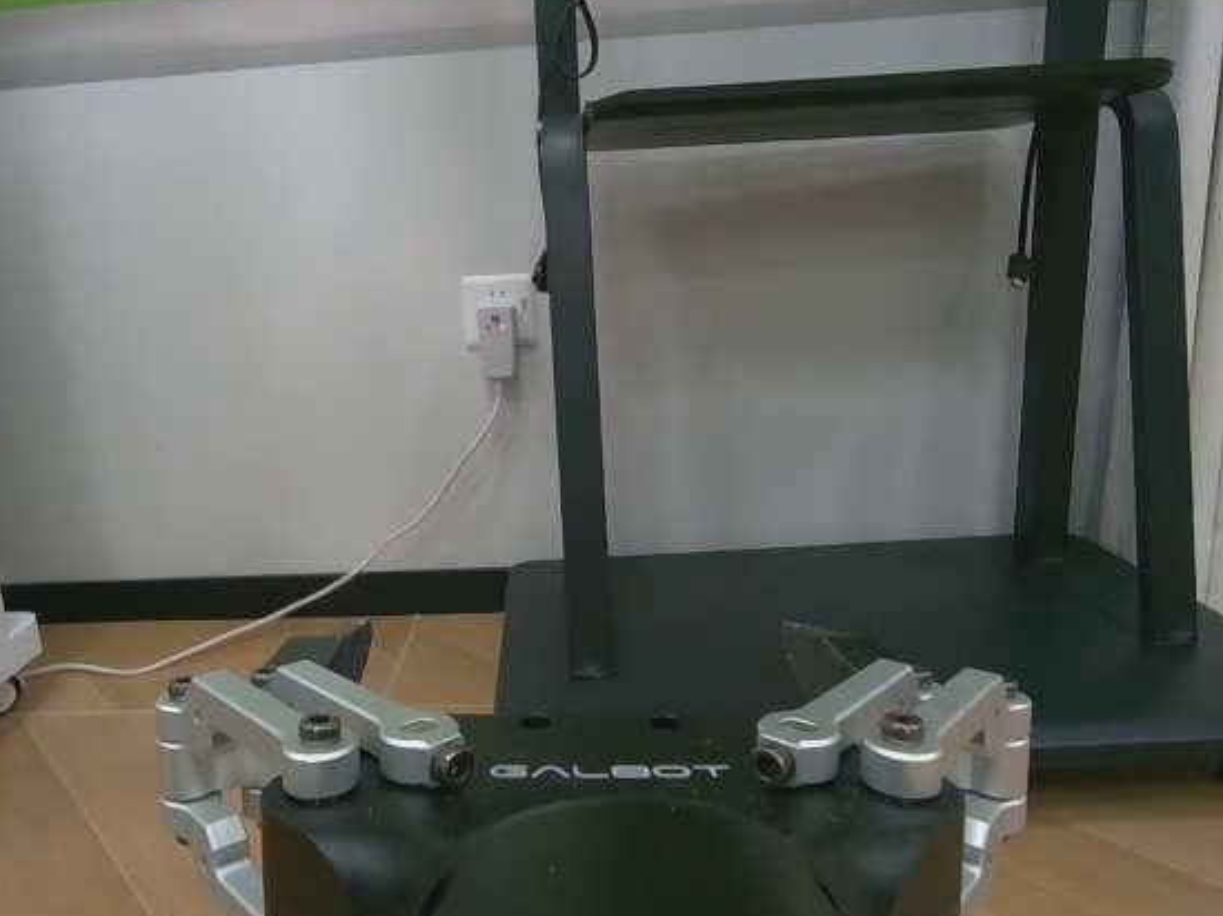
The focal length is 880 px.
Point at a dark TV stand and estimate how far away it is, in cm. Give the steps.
Location: (1132, 672)
Edge pixels: (551, 320), (1183, 334)
Span in pixels = √((1183 − 551)² + (334 − 320)²) = 632 px
Actual span ≈ 55.8 cm
Distance = focal length × actual span / span in pixels = 880 × 55.8 / 632 = 77.7 cm
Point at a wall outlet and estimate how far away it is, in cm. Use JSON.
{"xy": [485, 290], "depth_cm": 105.8}
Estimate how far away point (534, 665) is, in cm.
82.4
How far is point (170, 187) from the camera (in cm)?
105.5
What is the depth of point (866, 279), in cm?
103.6
